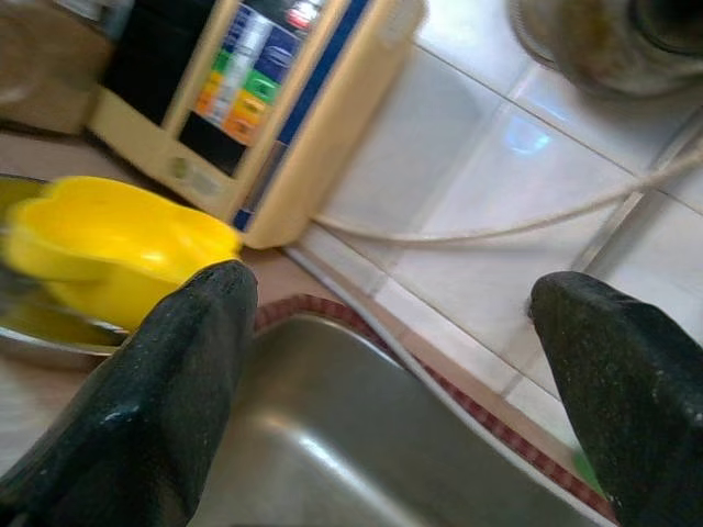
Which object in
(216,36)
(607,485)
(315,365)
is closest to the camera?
(607,485)

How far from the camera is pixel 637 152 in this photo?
45.5cm

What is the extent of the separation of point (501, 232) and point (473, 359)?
0.493 feet

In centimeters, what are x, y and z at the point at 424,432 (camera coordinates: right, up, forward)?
(7.2, -17.3, 44.0)

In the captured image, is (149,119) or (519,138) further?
(519,138)

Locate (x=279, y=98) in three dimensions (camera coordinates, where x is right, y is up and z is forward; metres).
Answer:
(-0.061, 0.135, 0.373)

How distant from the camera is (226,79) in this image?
382 millimetres

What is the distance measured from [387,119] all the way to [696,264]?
0.358 meters

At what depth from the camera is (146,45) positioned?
0.399m

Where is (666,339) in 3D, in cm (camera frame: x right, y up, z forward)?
(4.8, -1.3, 6.7)

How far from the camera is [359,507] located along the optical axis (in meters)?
0.444

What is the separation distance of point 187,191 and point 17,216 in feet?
0.716

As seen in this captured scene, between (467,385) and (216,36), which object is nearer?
(216,36)

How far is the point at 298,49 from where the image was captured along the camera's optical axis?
36.4 centimetres

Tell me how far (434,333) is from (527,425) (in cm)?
14.0

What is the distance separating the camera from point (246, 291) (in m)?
0.095

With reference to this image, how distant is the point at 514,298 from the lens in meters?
0.496

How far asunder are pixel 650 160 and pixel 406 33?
28.0cm

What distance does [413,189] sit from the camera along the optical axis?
1.695ft

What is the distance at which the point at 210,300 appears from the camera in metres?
0.076

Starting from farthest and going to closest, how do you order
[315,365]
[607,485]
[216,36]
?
[315,365], [216,36], [607,485]
